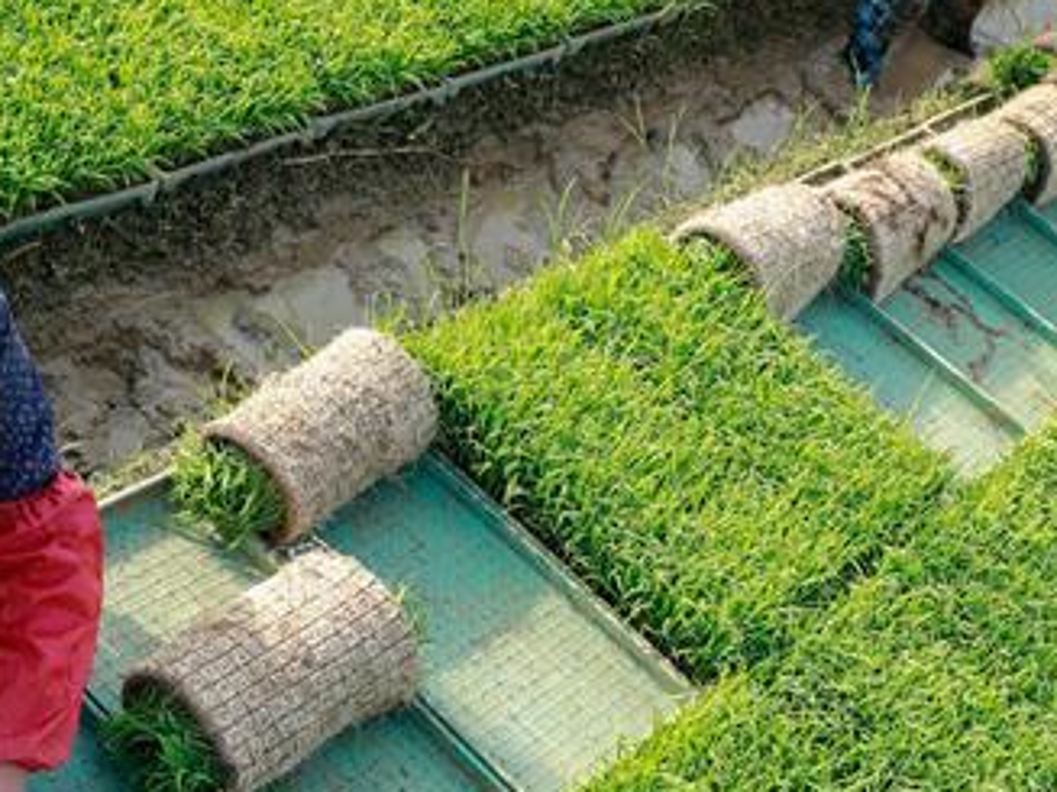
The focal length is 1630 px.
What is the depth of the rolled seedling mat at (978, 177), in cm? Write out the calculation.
Edges: (962, 120), (992, 222)
Actual size ~ 31.1 cm
Size in the image = sqrt((992 - 962)**2 + (222 - 120)**2) = 106 px
Depth = focal length * actual size / size in the image = 1630 * 31.1 / 106 = 478.2 cm
